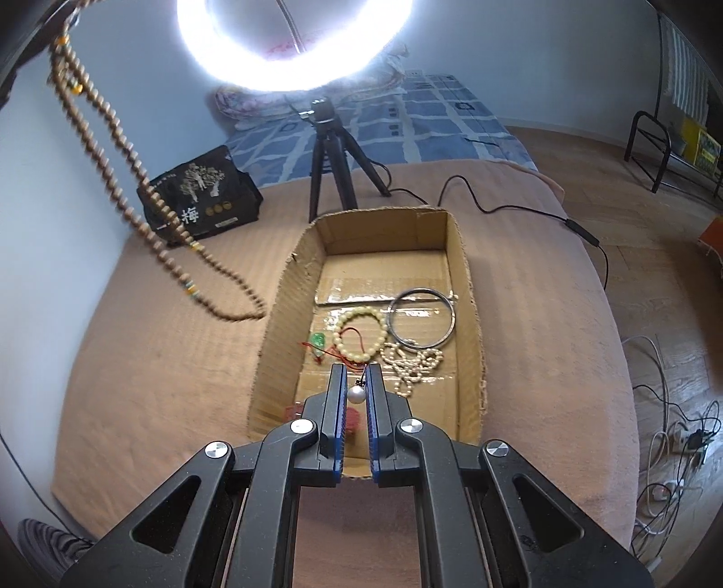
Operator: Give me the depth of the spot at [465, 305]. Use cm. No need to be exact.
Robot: 23 cm
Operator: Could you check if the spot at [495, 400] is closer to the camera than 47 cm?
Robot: Yes
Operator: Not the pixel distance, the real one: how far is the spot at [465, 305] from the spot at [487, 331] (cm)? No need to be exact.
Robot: 5 cm
